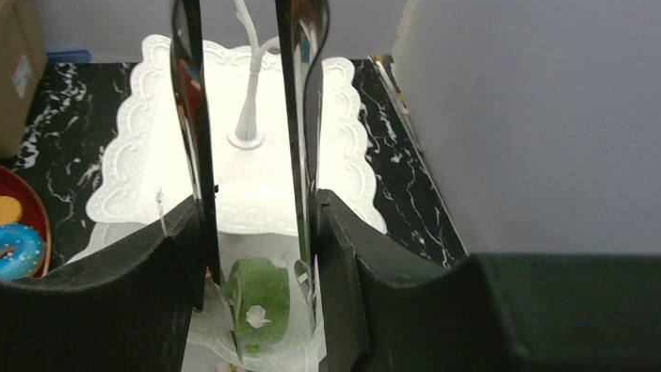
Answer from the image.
Prompt: When adding a border on one side to centre the blue doughnut, which side is left without a border, right or left?
Options: left | right
Response: right

Prompt: If this photo were flipped horizontally, which side would the blue doughnut be on, left or right?
Options: left | right
Response: right

